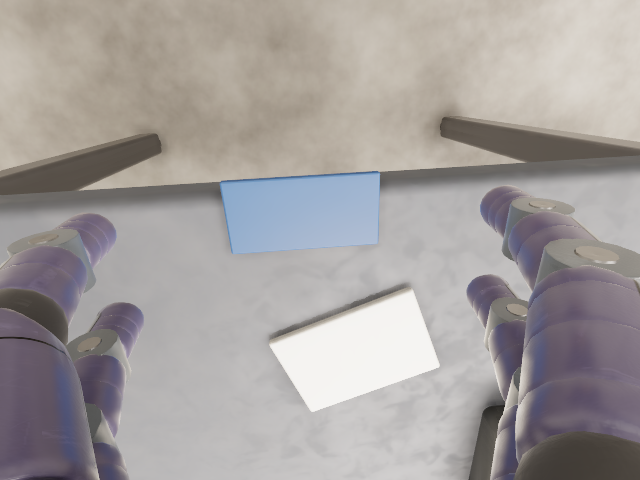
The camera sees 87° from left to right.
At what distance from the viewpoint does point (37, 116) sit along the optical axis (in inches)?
37.14

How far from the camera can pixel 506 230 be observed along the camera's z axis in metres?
0.123

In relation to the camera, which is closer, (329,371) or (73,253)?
(73,253)

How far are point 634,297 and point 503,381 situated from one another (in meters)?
0.060

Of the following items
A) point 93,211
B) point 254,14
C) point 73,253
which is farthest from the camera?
point 254,14

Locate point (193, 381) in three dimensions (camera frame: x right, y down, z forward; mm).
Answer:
(-124, 139, 328)

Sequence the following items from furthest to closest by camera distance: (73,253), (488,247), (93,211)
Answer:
1. (488,247)
2. (93,211)
3. (73,253)

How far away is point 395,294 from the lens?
0.967ft

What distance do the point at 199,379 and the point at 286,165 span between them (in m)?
0.804

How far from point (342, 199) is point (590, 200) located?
207 millimetres

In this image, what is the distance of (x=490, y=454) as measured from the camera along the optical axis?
1.167ft

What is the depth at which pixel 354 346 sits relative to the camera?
31.3 cm

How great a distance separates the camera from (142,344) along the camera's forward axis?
0.306 m

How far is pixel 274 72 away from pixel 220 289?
82.6 cm

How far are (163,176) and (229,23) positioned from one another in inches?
18.57

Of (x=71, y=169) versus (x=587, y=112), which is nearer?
(x=71, y=169)

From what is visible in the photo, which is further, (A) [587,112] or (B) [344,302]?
(A) [587,112]

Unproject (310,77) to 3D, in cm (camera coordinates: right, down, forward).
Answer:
(-2.7, -46.0, 94.7)

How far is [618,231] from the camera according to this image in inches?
11.41

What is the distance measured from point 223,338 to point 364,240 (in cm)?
15.9

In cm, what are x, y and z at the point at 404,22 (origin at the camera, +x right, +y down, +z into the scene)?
(22.9, -59.0, 90.7)

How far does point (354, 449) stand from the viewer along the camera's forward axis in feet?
1.259

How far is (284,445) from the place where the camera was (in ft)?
1.225
